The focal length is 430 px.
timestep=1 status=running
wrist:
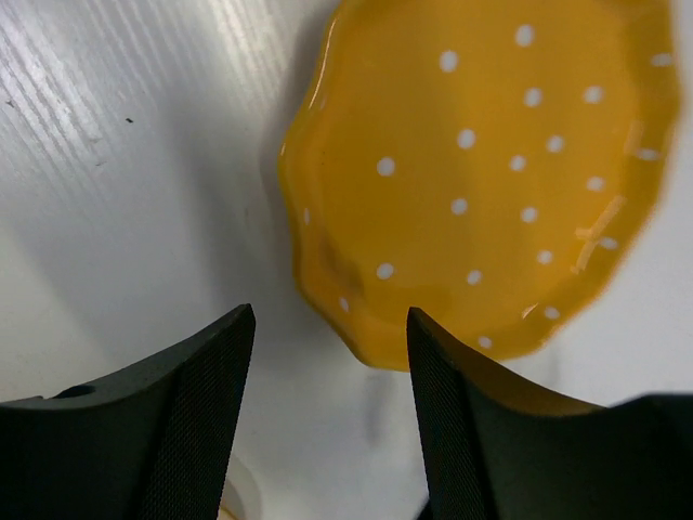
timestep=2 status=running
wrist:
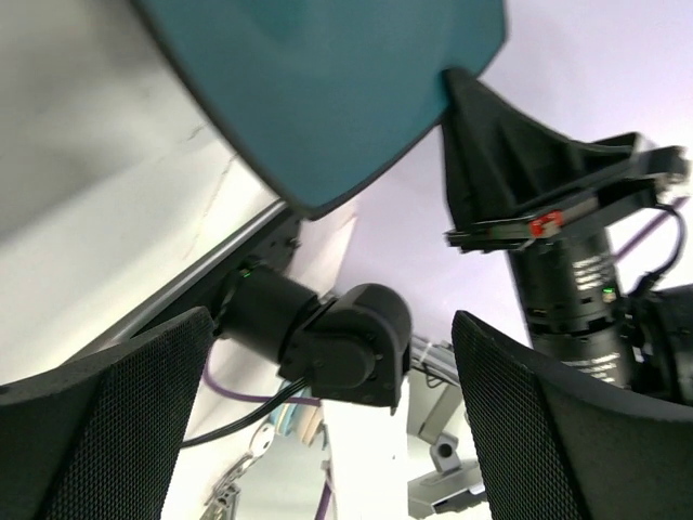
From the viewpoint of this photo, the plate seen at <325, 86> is 162 mm away.
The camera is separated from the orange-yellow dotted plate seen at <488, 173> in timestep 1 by 193 mm.
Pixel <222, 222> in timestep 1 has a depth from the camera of 175 mm.
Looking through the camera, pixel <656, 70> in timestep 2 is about 372 mm away.
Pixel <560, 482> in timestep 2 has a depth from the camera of 73 mm.
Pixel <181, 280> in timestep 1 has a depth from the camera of 179 mm.
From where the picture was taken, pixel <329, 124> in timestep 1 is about 165 mm away.
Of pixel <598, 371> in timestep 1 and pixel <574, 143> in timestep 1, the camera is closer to pixel <574, 143> in timestep 1.
